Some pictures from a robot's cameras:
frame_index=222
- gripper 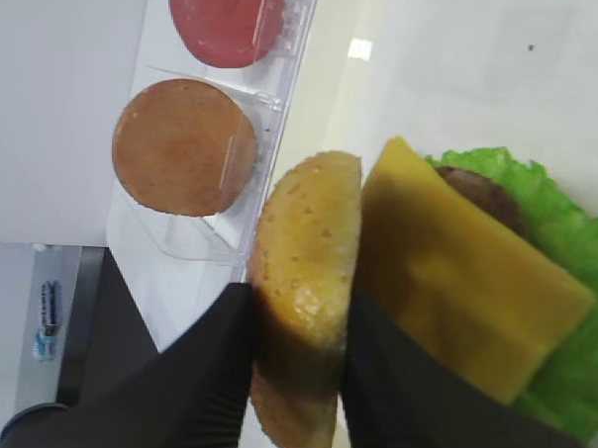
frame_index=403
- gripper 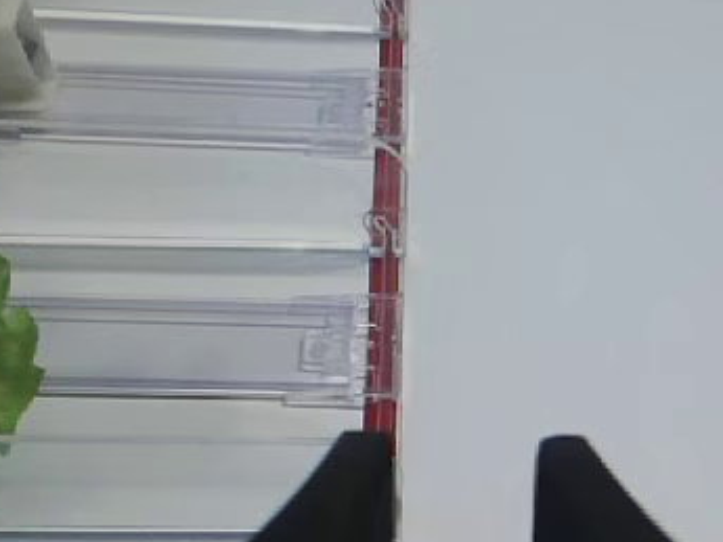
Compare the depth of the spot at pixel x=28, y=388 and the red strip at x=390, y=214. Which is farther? The red strip at x=390, y=214 sits farther back.
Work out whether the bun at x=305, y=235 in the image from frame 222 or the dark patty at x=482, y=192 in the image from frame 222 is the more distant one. The dark patty, I'd say.
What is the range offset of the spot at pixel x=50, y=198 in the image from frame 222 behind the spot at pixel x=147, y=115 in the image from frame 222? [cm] Roughly 41.7 centimeters farther from the camera.
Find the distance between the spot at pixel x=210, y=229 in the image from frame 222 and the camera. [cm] 42.2 centimeters or so.
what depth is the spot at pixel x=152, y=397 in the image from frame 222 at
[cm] Somewhere near 6.9 centimeters.
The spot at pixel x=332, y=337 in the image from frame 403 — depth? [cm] About 34.0 centimeters.
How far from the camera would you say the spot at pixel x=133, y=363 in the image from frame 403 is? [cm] Around 33.5 centimeters.
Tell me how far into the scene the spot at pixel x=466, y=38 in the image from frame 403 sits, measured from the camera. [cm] Its depth is about 43.1 centimeters.
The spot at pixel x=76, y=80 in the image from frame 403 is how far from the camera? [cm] Maybe 41.3 centimeters.
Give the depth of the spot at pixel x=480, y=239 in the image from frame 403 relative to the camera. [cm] Somewhere near 36.5 centimeters.
